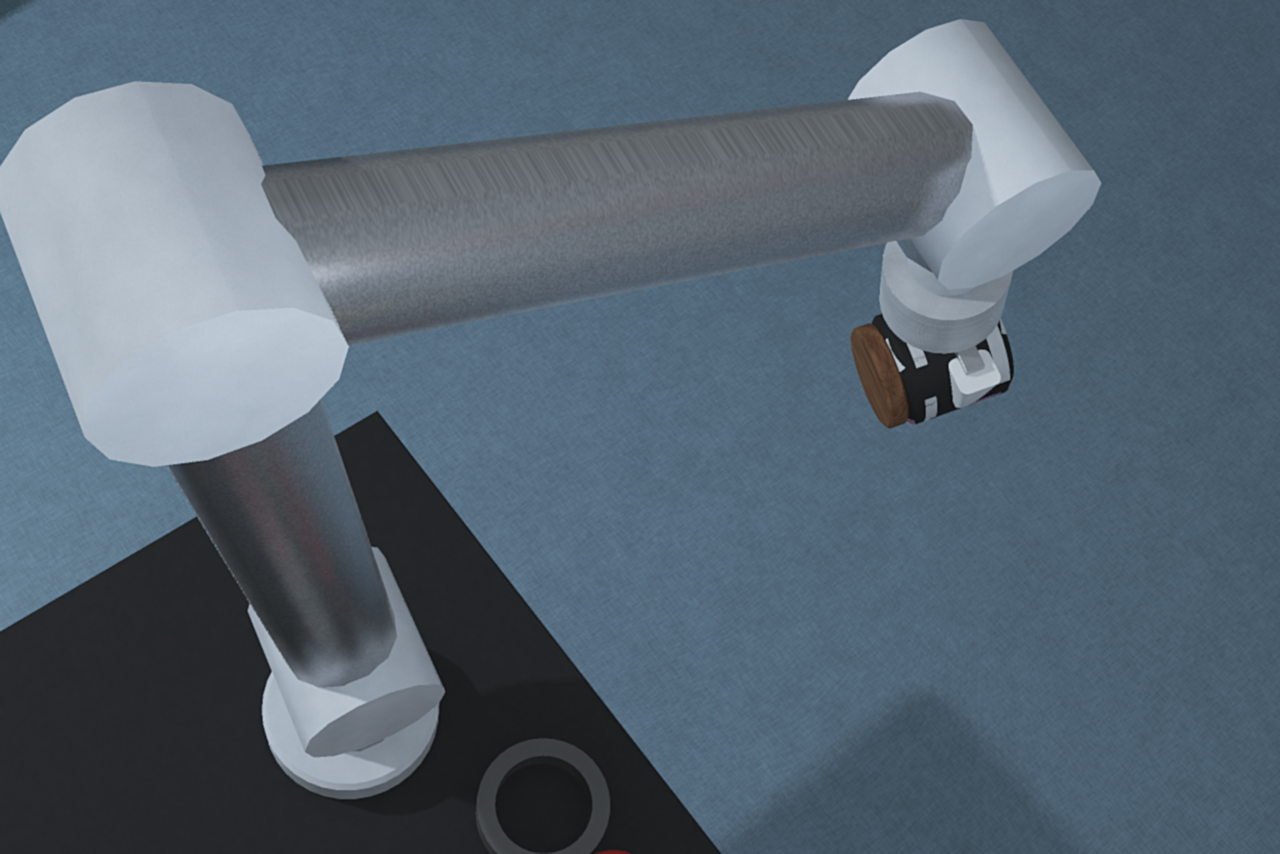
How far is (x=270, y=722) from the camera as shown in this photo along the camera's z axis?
3.742 feet

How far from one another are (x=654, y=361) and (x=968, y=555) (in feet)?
1.70

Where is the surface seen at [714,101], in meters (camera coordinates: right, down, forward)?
(0.119, -0.520, 2.365)

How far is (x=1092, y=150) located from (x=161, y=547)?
5.721 ft

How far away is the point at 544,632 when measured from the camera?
1.24 meters

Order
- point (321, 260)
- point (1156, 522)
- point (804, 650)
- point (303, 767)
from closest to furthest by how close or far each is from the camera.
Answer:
1. point (321, 260)
2. point (303, 767)
3. point (804, 650)
4. point (1156, 522)

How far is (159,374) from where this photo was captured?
54.1cm

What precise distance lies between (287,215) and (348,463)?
2.393 feet

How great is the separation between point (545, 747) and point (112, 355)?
0.71 meters

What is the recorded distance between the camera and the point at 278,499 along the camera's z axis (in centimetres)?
71.0

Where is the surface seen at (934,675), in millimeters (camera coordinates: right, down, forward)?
(389, 328, 1955)

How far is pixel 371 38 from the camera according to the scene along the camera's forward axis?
2.33 m

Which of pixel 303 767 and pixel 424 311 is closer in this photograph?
pixel 424 311

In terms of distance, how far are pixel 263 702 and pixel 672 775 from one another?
2.622 ft

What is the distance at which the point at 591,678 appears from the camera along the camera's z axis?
6.192ft

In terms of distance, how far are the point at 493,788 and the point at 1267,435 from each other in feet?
4.97

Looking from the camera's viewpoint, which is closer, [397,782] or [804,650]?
[397,782]

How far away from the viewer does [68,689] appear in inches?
45.89

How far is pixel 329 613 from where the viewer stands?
0.87 meters

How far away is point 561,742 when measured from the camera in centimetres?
117.6

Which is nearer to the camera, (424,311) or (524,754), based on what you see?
(424,311)

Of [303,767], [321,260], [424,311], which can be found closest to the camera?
[321,260]

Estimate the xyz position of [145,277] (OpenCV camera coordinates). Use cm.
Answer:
(-17.7, -5.4, 53.1)
